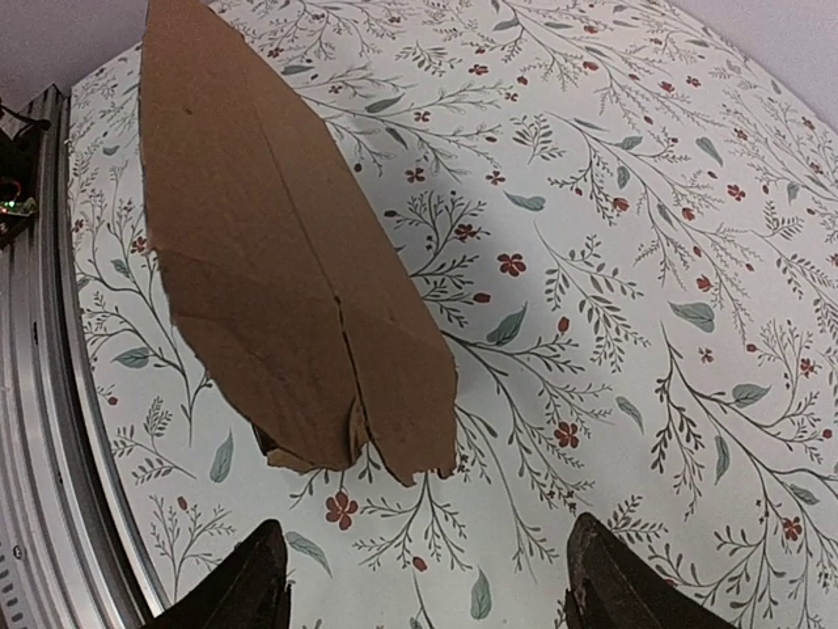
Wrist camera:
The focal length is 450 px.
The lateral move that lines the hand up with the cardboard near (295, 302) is 1.1 inches to the left.
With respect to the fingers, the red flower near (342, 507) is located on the left.
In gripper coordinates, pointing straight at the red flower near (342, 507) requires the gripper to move down.
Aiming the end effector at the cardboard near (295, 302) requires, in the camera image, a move up.
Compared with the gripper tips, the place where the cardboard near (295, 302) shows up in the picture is higher.
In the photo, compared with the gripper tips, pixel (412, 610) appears lower.
